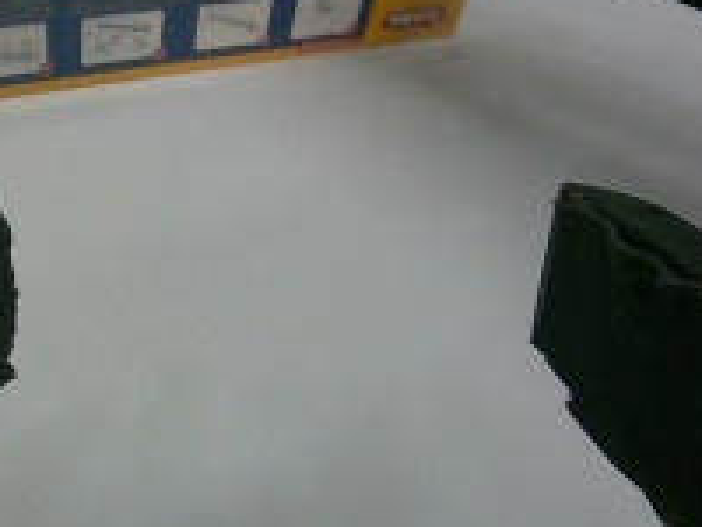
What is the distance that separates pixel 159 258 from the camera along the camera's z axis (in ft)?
0.840

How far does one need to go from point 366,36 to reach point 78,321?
0.789 ft

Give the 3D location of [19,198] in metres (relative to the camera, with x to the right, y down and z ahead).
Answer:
(-0.120, -0.023, 0.261)

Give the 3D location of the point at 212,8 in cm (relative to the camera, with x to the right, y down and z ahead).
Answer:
(-6.3, -11.6, 33.5)

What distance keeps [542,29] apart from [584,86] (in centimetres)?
6.6

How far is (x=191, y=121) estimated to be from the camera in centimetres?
32.2

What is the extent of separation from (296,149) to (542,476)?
16.0 cm

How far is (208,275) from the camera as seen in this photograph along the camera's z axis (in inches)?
10.04

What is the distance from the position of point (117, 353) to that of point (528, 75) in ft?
0.936

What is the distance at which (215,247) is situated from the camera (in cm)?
26.5

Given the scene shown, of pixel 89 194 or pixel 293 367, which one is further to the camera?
pixel 89 194

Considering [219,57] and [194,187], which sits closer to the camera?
[194,187]

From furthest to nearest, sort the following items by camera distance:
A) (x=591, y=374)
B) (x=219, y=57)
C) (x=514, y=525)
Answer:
(x=219, y=57), (x=514, y=525), (x=591, y=374)

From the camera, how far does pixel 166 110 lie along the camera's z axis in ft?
1.065

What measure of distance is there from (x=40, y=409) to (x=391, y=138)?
20.0cm

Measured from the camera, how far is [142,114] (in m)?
0.317

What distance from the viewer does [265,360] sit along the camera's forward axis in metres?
0.234

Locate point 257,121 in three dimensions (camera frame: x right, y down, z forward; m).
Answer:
(-0.041, -0.063, 0.333)

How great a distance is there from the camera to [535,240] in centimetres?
31.1

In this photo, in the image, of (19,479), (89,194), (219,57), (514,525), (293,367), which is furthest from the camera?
(219,57)

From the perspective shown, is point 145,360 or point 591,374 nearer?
point 591,374

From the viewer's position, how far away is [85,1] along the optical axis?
29.9 cm

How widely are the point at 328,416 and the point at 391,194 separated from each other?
115 millimetres
